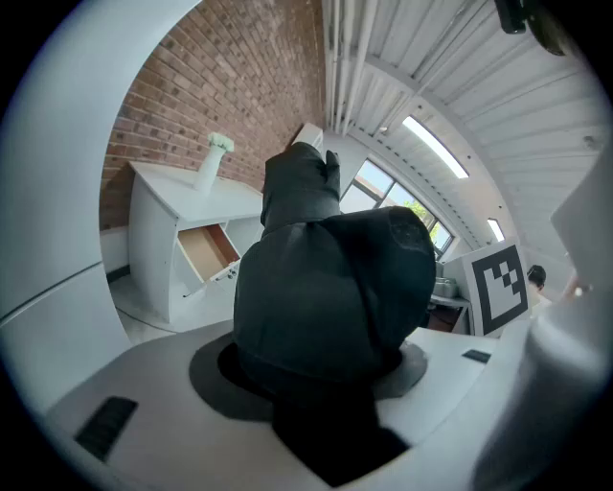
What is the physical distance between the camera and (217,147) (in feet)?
1.775

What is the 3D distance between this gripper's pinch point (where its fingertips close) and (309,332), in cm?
6.5

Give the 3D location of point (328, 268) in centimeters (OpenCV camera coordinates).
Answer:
(0.8, 1.0, 5.8)

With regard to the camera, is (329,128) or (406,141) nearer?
(406,141)

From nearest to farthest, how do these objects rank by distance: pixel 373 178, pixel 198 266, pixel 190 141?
1. pixel 198 266
2. pixel 190 141
3. pixel 373 178

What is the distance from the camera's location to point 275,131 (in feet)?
4.739

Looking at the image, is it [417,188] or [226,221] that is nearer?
[226,221]

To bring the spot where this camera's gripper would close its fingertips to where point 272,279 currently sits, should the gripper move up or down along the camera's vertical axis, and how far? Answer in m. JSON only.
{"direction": "up", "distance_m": 0.038}

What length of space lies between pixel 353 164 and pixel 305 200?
354.6cm

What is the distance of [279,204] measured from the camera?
0.321ft

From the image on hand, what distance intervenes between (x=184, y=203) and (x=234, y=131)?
0.939m

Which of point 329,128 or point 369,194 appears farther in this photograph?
point 369,194

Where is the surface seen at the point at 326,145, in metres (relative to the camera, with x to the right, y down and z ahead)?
(0.404, -2.228, 2.904)

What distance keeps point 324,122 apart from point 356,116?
69.2 cm

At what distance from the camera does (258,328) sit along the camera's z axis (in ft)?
0.175

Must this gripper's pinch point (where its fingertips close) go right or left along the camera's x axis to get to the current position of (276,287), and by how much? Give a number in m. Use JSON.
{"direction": "left", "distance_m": 0.021}

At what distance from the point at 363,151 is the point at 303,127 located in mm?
1670

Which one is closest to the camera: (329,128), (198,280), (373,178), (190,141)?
(198,280)

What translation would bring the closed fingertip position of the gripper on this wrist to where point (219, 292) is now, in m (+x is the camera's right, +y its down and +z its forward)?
(-0.728, 0.351, 0.928)

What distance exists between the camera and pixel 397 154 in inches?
108.23

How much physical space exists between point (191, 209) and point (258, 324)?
58.2cm

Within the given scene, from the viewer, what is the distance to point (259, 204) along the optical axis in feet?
3.467

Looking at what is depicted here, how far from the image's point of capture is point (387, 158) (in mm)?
2813

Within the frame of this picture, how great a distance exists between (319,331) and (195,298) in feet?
3.724

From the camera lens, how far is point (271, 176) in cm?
10.8

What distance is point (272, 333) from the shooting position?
51 mm

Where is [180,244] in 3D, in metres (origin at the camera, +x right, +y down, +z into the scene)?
(-0.503, 0.003, 0.462)
